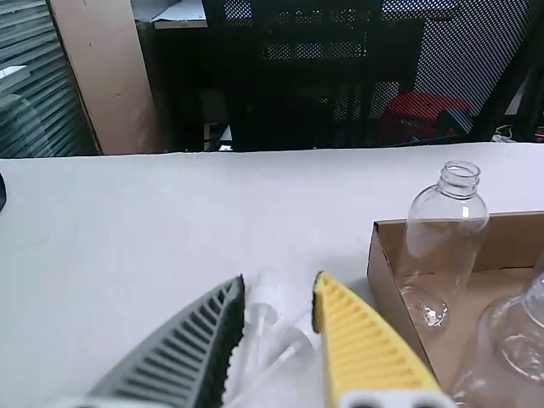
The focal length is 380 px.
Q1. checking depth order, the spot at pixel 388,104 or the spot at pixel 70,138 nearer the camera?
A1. The spot at pixel 388,104.

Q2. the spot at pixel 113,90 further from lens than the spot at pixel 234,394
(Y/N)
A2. Y.

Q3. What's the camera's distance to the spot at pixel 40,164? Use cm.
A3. About 49.9cm.

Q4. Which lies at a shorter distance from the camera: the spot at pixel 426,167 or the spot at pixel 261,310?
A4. The spot at pixel 261,310.

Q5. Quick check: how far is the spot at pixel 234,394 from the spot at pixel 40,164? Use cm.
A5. About 41.6cm.

